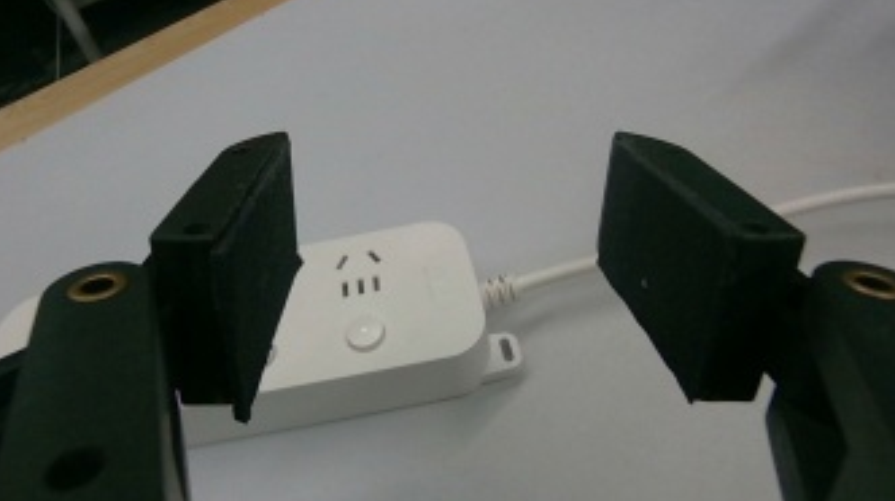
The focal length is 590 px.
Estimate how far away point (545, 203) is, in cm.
29.7
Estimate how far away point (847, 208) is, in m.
0.268
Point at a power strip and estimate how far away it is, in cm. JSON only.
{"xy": [384, 343], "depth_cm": 21.9}
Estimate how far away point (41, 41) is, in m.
1.484
